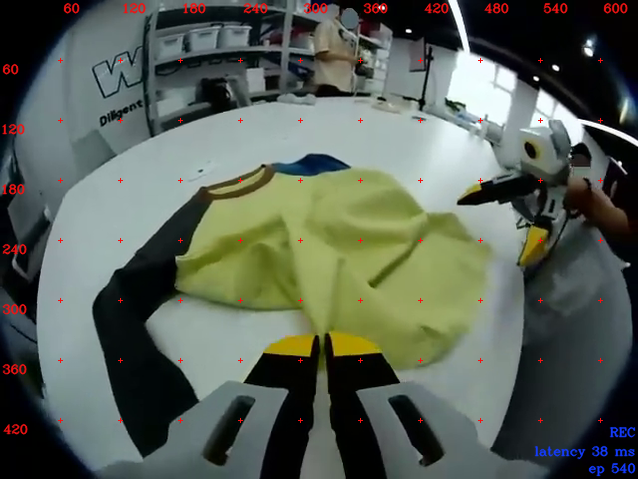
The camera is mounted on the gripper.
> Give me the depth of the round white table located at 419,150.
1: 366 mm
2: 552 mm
2
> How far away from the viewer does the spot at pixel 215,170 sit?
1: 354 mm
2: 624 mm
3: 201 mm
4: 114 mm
1
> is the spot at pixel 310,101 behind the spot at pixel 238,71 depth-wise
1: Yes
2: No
2
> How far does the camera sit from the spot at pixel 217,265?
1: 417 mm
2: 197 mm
2
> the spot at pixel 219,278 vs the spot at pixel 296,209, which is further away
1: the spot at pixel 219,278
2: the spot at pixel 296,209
2
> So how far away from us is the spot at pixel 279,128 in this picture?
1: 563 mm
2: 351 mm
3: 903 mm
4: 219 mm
1
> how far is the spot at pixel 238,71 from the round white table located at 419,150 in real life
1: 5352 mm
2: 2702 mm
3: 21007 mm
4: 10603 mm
2
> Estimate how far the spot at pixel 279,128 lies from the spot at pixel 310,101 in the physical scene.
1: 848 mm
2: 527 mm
2
